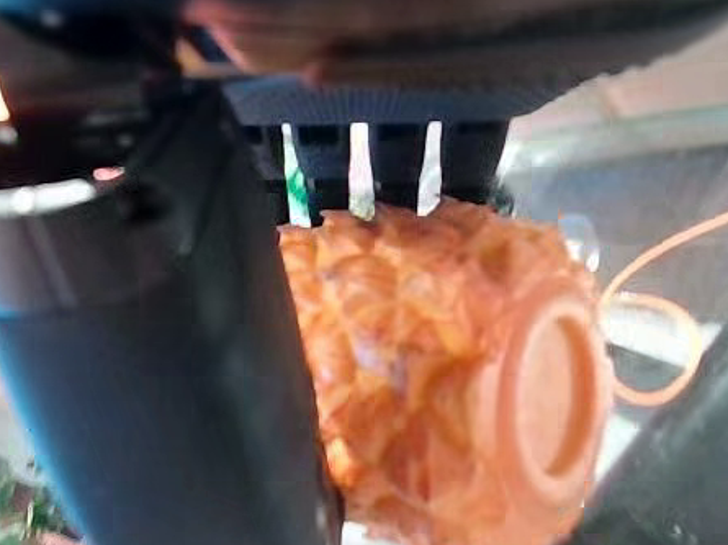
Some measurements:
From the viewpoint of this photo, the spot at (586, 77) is 63 mm away.
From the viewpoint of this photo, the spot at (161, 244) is 48 mm away.
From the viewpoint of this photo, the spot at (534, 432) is 98 mm away.
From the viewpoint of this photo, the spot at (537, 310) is 101 mm away.
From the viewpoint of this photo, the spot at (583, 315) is 107 mm away.
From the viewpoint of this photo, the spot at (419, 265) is 106 mm away.
